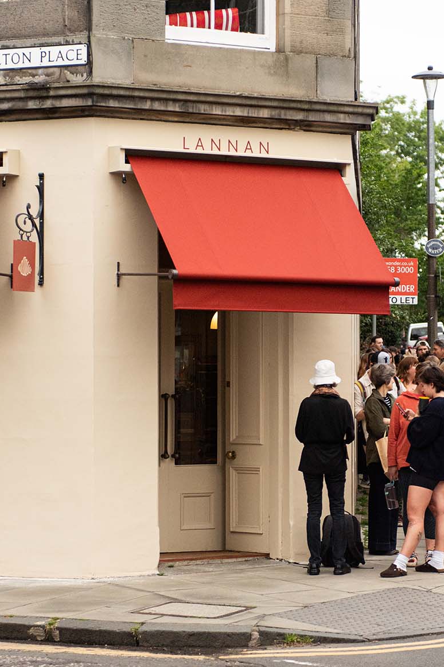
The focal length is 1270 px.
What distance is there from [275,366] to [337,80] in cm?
290

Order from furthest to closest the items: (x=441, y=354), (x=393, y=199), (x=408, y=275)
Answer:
(x=393, y=199) > (x=408, y=275) > (x=441, y=354)

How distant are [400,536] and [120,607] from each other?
5501 millimetres

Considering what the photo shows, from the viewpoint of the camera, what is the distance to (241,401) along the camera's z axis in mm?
12911

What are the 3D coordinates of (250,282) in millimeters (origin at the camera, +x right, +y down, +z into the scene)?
(259, -454, 11311)

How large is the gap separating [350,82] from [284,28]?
2.74 ft

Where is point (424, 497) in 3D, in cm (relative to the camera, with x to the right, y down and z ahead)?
(182, 147, 1138)

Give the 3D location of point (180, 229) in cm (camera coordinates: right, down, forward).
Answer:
(-37, -93, 1134)

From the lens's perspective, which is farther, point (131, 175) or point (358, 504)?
point (358, 504)

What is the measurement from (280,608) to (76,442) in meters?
2.73

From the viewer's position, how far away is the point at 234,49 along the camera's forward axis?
1220 cm

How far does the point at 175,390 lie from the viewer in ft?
42.5

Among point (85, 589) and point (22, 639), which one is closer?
point (22, 639)

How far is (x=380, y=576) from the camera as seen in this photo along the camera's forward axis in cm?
1142

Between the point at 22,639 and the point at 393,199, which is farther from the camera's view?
the point at 393,199

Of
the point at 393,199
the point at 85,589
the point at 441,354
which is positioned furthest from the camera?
the point at 393,199

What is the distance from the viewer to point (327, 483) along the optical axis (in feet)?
37.9

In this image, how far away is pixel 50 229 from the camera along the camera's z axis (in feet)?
38.3

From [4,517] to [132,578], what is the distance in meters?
1.33

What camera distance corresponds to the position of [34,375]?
38.5 ft

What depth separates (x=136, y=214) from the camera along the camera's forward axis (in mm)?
11810

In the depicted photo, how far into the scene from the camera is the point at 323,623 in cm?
925

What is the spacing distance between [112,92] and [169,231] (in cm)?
142
